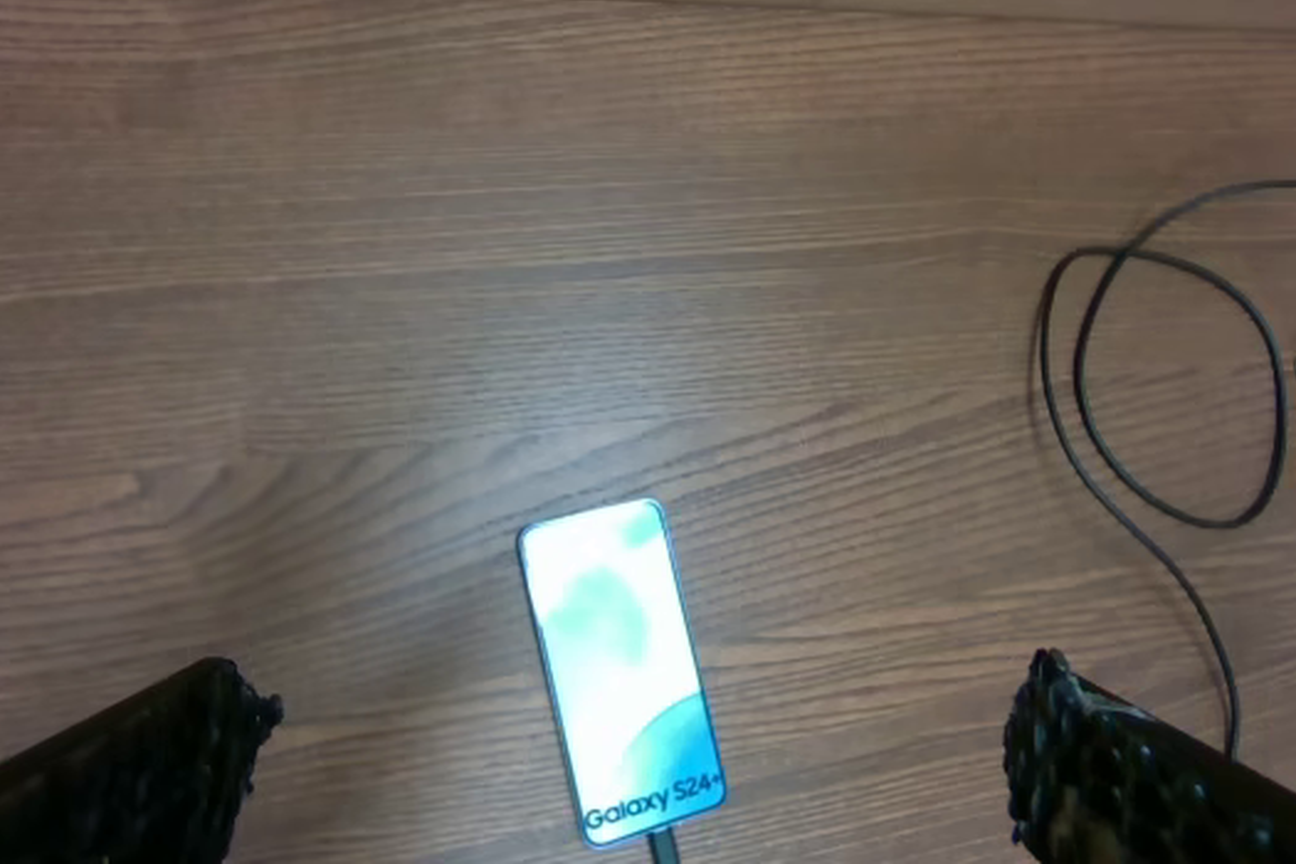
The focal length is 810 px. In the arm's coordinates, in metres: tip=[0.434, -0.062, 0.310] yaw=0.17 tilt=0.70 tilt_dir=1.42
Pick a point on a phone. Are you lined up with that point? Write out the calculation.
Phone: pixel (628, 694)
Spot straight below the gripper: (470, 615)
Gap right in the image ≈ 0.079 m
Gap up in the image ≈ -0.038 m
Image right, in the arm's axes = (cos(yaw), sin(yaw)) = (cos(0.17), sin(0.17)) = (0.986, 0.169)
Image up, in the arm's axes = (-sin(yaw), cos(yaw)) = (-0.169, 0.986)
Move = gap right · image right + gap up · image up = 0.079 · (0.986, 0.169) + (-0.038) · (-0.169, 0.986) = (0.084, -0.024) m
Target = tip + move = (0.434, -0.062) + (0.084, -0.024) = (0.518, -0.086) m
Length of the move = √(0.084² + (-0.024)²) = 0.087 m
Lined up (within 0.02 m)? 0.087 ≥ 0.02, so no
